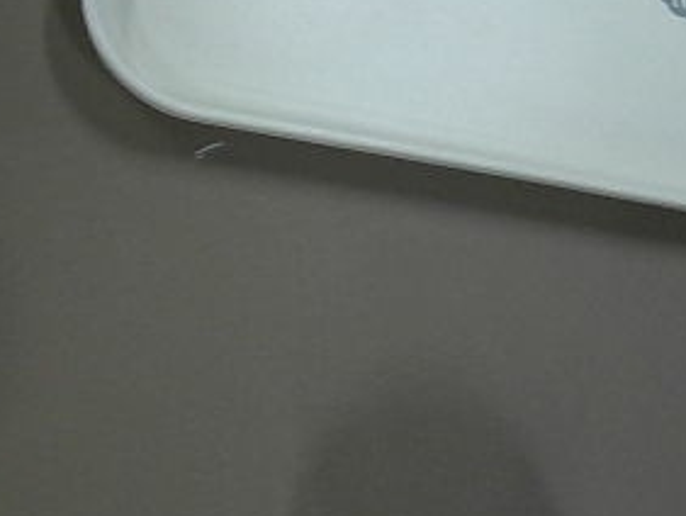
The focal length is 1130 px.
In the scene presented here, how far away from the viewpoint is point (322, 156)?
0.324 m

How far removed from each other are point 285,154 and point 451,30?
69 mm

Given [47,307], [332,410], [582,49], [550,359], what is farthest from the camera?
[582,49]

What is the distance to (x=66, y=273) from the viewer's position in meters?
0.293

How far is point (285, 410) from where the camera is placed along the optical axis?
12.11 inches

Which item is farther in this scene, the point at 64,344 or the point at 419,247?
the point at 419,247

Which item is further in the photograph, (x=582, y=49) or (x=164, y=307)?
(x=582, y=49)

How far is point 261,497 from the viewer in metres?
0.301

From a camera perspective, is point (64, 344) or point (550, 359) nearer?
point (64, 344)

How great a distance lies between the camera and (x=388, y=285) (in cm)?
32.5

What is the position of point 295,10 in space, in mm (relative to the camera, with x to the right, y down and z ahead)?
(-14, -72, 327)

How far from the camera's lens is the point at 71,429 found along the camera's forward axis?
0.287 meters

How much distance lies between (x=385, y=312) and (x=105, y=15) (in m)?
0.112

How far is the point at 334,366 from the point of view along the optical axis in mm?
315

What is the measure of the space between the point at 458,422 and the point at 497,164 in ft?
0.250

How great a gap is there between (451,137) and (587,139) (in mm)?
49

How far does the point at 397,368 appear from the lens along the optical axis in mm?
321

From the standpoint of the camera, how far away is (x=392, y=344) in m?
0.322

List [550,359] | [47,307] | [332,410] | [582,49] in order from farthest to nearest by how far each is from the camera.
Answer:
1. [582,49]
2. [550,359]
3. [332,410]
4. [47,307]

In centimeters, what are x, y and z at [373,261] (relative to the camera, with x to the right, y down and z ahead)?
(0.9, 0.1, 32.4)

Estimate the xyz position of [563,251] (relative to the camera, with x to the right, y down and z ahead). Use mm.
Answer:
(68, -2, 348)

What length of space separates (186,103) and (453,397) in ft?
0.369

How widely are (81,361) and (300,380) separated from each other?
58mm
